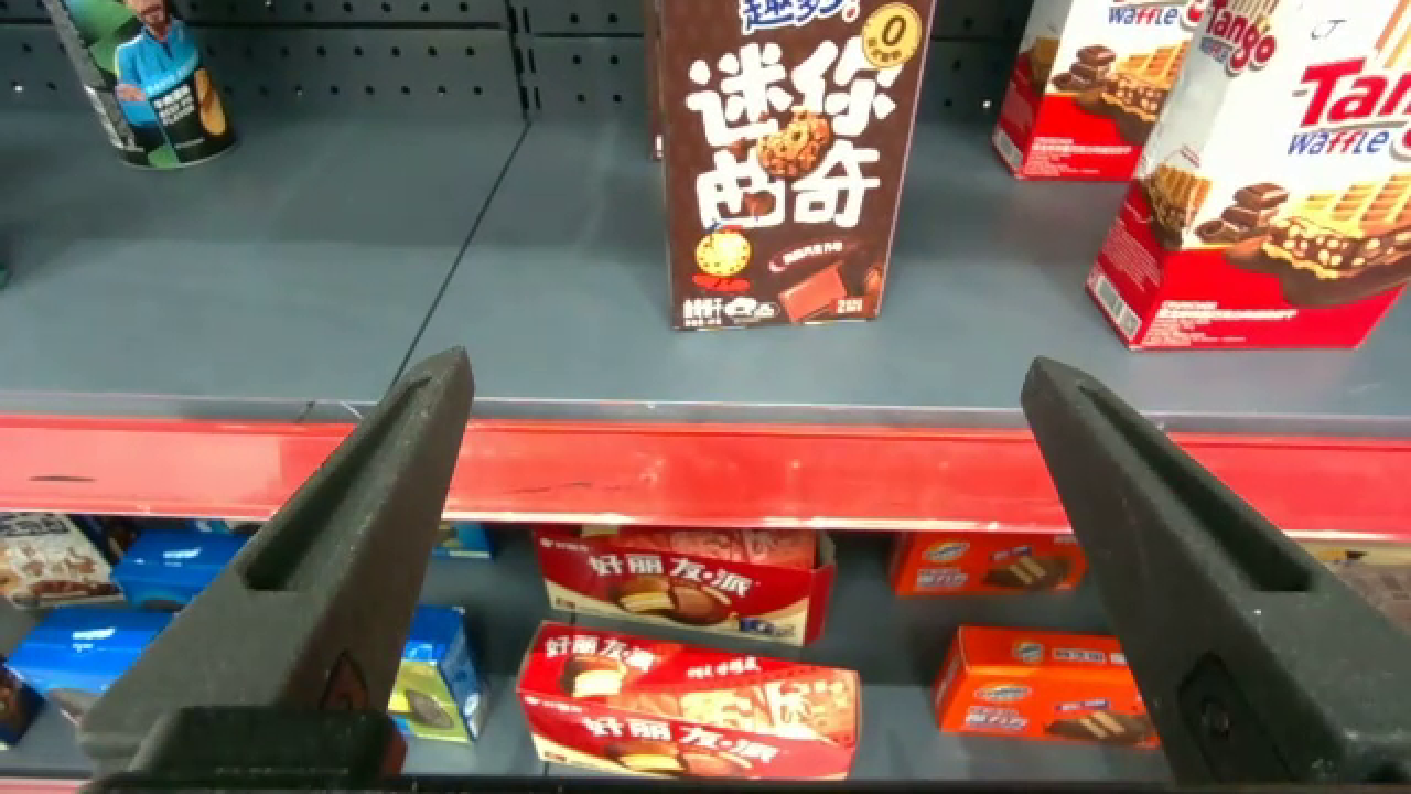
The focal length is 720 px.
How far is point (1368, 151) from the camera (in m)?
0.239
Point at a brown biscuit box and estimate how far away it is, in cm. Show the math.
Position in the image: (788, 153)
Endpoints: (664, 164), (902, 164)
Apparent size = 902 - 664 = 238 px
Real size ~ 8.8 cm
Distance = focal length * real size / apparent size = 720 * 8.8 / 238 = 26.6 cm
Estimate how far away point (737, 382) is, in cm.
28.2
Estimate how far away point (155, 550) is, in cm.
55.0
